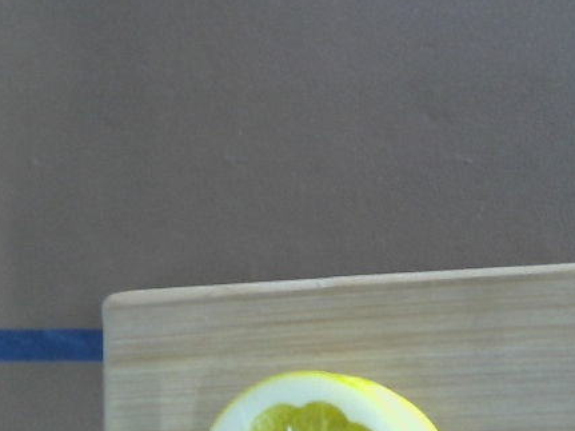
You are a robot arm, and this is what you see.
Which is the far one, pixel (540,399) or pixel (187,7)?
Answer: Pixel (187,7), it's more distant.
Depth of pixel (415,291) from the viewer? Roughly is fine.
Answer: Roughly 18 centimetres from the viewpoint.
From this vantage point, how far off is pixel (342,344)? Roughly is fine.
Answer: Roughly 18 centimetres from the viewpoint.
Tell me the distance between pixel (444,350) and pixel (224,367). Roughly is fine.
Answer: About 6 centimetres apart.
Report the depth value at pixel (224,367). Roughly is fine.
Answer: Somewhere near 18 centimetres.
